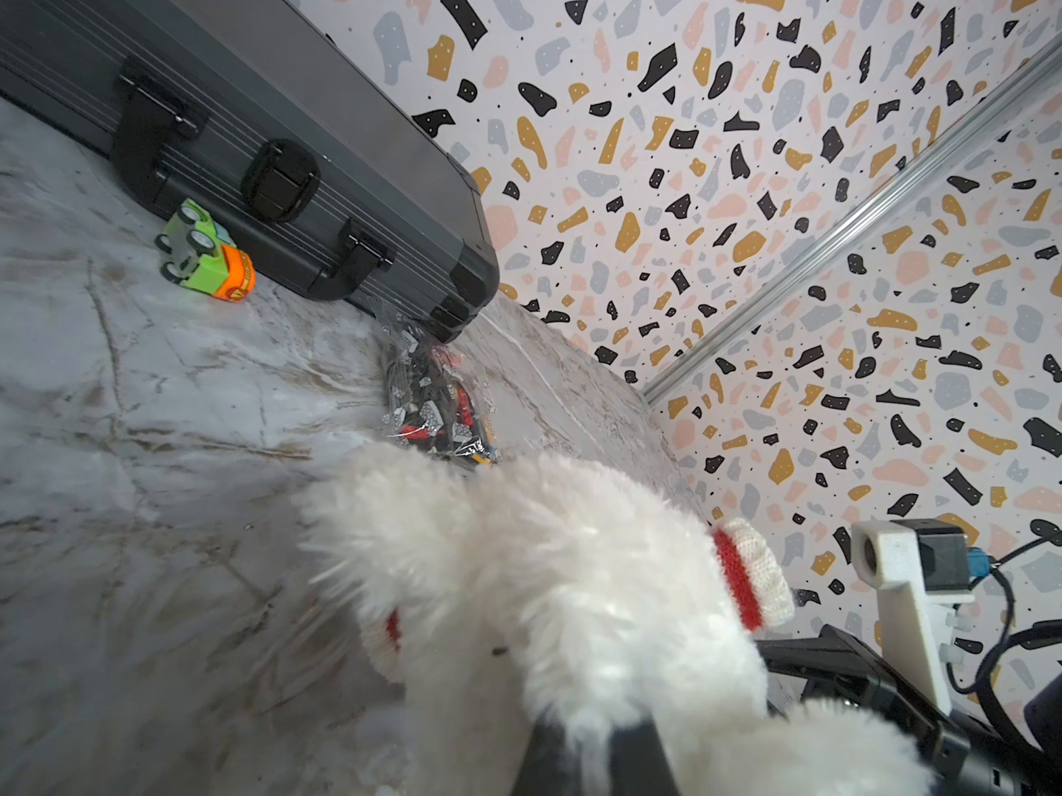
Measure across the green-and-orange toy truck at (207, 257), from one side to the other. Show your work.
True span ≈ 4.1 cm
Edges: (186, 287), (227, 231)
Span in the image = √((227 - 186)² + (287 - 231)²) = 69 px
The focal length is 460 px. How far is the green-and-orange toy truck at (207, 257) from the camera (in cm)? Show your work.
Depth = focal length × true span / span in the image = 460 × 4.1 / 69 = 27.3 cm
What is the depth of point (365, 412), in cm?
32.1
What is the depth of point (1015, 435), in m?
0.682
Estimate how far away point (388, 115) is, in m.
0.415
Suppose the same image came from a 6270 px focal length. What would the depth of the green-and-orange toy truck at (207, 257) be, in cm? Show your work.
Depth = focal length × true span / span in the image = 6270 × 4.1 / 69 = 372.6 cm
